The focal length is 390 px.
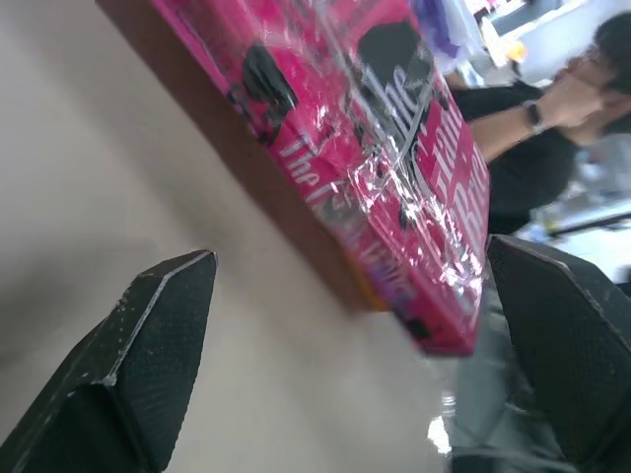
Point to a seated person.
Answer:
(552, 128)

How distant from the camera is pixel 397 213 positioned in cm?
16.3

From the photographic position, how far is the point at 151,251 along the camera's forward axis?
0.375 ft

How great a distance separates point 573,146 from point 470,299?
0.929 m

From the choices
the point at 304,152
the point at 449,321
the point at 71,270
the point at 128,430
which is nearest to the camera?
the point at 128,430

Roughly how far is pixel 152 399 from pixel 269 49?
107 millimetres

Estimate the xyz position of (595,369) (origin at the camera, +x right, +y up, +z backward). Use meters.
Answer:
(0.045, -0.021, -0.062)

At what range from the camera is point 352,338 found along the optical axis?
7.41 inches

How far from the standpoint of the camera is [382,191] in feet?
0.514

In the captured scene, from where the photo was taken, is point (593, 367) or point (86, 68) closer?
point (593, 367)

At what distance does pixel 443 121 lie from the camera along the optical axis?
23.1 cm

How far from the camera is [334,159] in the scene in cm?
13.8

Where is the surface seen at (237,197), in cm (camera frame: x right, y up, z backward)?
(-3.0, 1.6, -14.8)

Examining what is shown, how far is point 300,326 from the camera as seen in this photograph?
15.8 centimetres

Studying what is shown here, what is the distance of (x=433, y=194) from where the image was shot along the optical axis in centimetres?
19.4

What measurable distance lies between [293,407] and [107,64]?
13.3cm

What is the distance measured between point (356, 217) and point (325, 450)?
91 mm

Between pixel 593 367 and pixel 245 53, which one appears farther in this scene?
pixel 245 53
